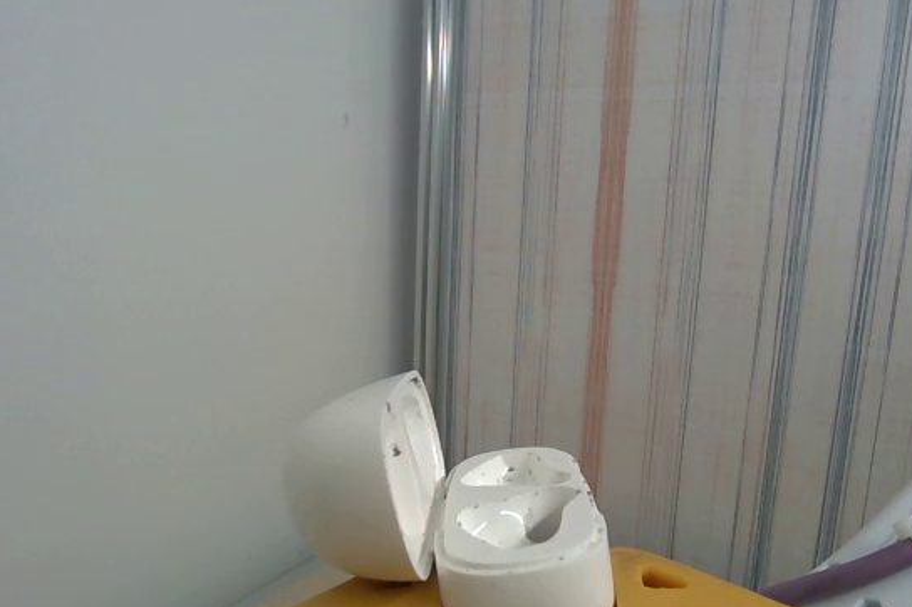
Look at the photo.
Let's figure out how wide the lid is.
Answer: 0.021 meters
